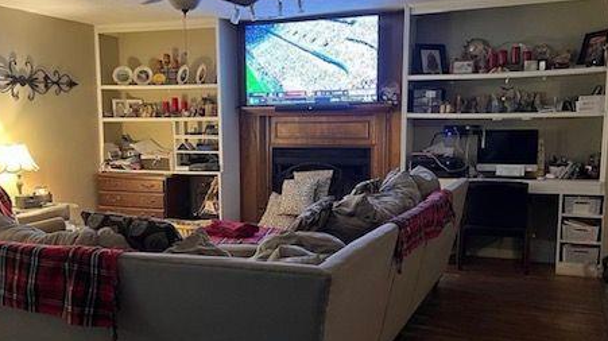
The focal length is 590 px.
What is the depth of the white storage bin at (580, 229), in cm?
498.8
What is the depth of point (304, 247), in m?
2.170
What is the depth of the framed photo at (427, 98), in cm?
563.7
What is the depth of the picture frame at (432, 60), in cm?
563.3
